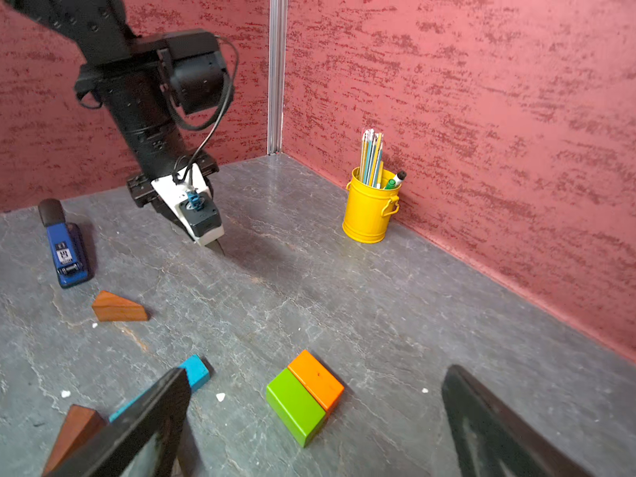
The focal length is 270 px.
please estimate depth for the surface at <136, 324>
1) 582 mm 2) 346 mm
2
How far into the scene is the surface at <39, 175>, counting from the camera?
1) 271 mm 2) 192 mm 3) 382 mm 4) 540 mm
4
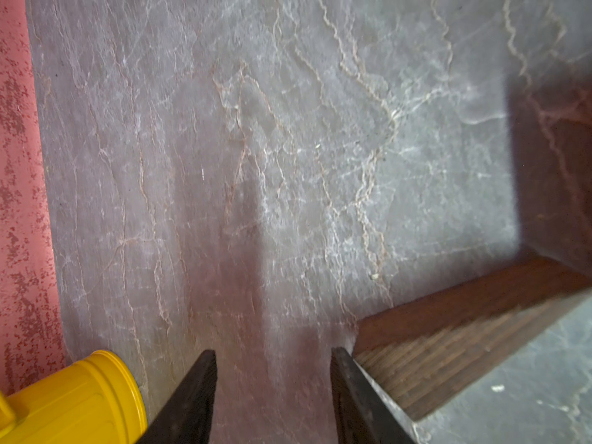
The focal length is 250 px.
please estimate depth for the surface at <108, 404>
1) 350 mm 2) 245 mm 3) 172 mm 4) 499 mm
3
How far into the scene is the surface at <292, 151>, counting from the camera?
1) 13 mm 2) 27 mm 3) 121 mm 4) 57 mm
3
